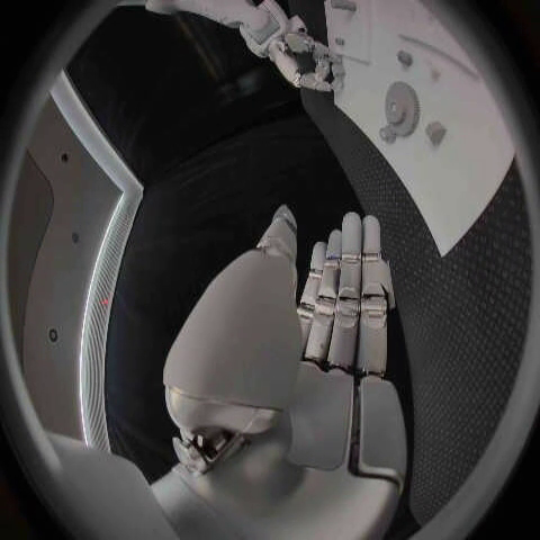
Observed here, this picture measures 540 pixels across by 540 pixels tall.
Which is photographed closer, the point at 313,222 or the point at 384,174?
the point at 384,174

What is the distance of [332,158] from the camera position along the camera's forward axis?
0.827 metres

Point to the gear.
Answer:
(401, 109)

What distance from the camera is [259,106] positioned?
104.6 centimetres

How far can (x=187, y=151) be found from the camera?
1.220 meters

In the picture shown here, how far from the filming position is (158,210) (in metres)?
1.088

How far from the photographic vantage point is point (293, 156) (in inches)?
35.49

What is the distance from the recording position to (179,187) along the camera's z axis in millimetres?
1111

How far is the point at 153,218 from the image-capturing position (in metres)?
1.069

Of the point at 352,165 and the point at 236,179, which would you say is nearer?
the point at 352,165

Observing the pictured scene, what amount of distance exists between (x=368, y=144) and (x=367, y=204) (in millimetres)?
98

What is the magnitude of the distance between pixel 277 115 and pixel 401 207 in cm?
140.2

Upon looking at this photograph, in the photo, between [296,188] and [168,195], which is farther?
[168,195]

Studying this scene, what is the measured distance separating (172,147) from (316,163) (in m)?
1.354

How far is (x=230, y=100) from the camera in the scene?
96.8 cm

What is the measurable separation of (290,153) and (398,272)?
94.5 cm

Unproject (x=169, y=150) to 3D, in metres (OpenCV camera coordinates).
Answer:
(-1.024, -0.949, 1.152)

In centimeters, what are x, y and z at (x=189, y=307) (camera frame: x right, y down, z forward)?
(-41.3, 14.9, 69.5)
